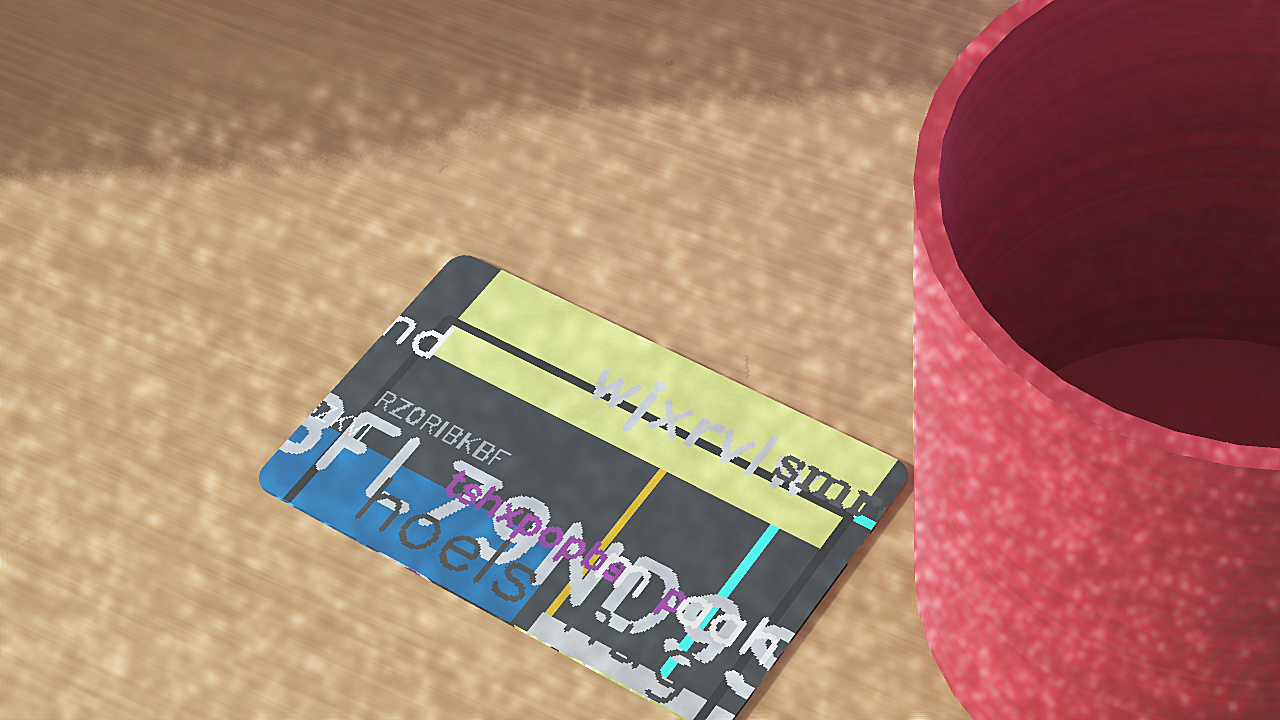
Input: Does the point at (706, 321) or the point at (1022, 685) sit farther from the camera?
Output: the point at (706, 321)
Input: Does the card at (588, 487) or the point at (1009, 375) sit farther from the camera?
Output: the card at (588, 487)
Input: Does the point at (1177, 421) or the point at (747, 32) sit farther from the camera?
Output: the point at (747, 32)
Input: I want to know how far the point at (866, 584) is from the camera. (Unit: cm) No need to be exact. Don't use digits.
Output: thirty-eight centimetres
Input: I'd like the distance from the camera to the point at (656, 442). (Unit: cm) No need to be exact. Don't use digits.
Output: forty centimetres
